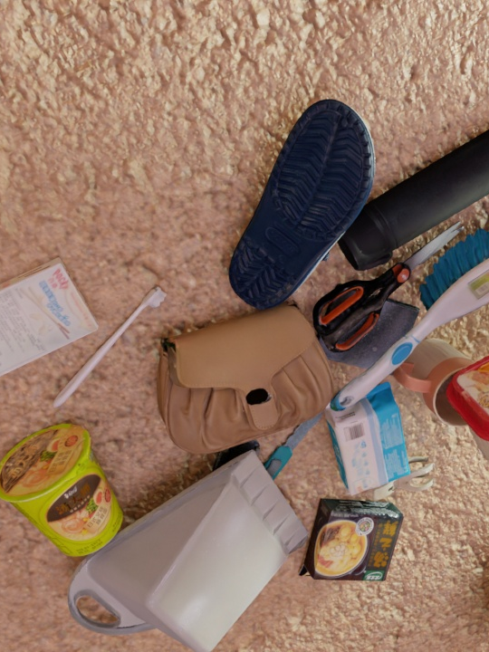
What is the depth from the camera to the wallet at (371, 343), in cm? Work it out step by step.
Opposite edges: (329, 359), (419, 309)
True size across the line of sight ~ 13.0 cm
Size in pixels = sqrt((419 - 329)**2 + (359 - 309)**2) = 103 px
Focal length ~ 830 px
Distance = focal length * true size / size in pixels = 830 * 13.0 / 103 = 104.8 cm
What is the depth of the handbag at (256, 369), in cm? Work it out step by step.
Opposite edges: (157, 407), (325, 355)
True size across the line of sight ~ 20.4 cm
Size in pixels = sqrt((325 - 157)**2 + (407 - 355)**2) = 176 px
Distance = focal length * true size / size in pixels = 830 * 20.4 / 176 = 96.2 cm
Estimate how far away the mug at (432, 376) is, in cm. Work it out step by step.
Opposite edges: (399, 366), (466, 424)
True size across the line of sight ~ 11.2 cm
Size in pixels = sqrt((466 - 399)**2 + (424 - 366)**2) = 89 px
Distance = focal length * true size / size in pixels = 830 * 11.2 / 89 = 104.4 cm
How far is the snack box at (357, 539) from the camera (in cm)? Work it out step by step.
Opposite edges: (308, 539), (397, 539)
True size across the line of sight ~ 12.3 cm
Size in pixels = 397 - 308 = 89 px
Distance = focal length * true size / size in pixels = 830 * 12.3 / 89 = 114.7 cm
